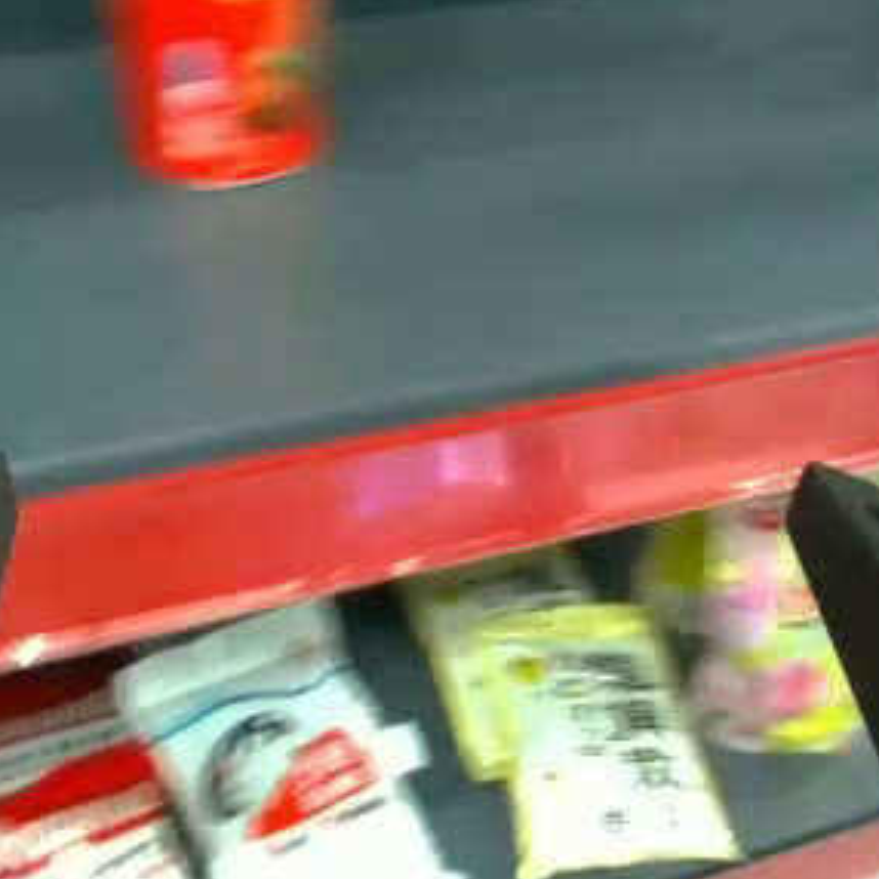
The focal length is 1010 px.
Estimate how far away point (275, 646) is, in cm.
66.7
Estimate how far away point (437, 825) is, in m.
0.636
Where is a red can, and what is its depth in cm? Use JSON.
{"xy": [216, 29], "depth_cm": 32.3}
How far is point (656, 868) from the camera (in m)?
0.618
